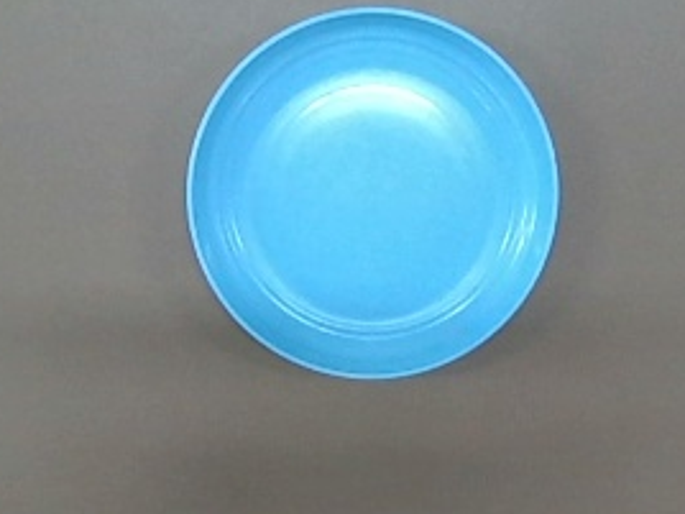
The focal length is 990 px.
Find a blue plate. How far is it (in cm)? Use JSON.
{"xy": [371, 170], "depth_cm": 53.9}
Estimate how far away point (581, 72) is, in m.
0.533
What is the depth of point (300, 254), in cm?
54.7
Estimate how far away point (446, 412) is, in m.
0.575
